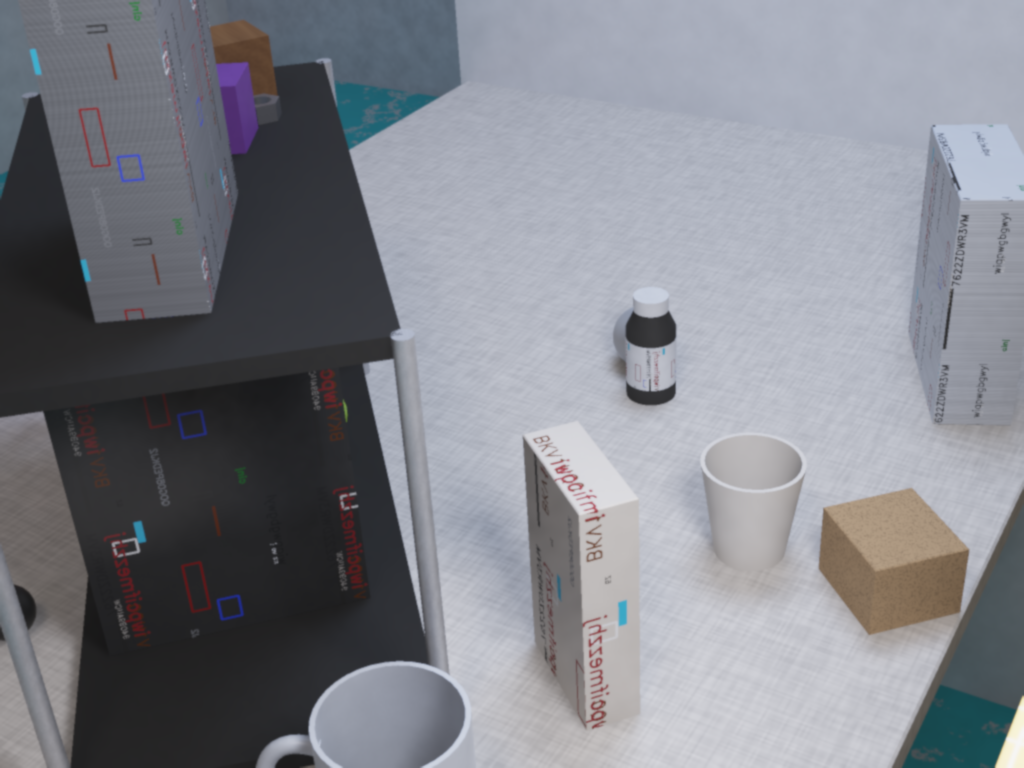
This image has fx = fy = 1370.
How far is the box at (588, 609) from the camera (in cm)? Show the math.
Physical size ≈ 19.5 cm
Opposite edges: (577, 421), (595, 727)
Size in pixels = √((595 − 577)² + (727 − 421)²) = 307 px
Distance from the camera = focal length × physical size ÷ size in pixels = 1370 × 19.5 ÷ 307 = 87.0 cm
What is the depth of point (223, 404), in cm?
86.2
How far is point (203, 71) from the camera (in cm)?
79.3
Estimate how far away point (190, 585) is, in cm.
92.3
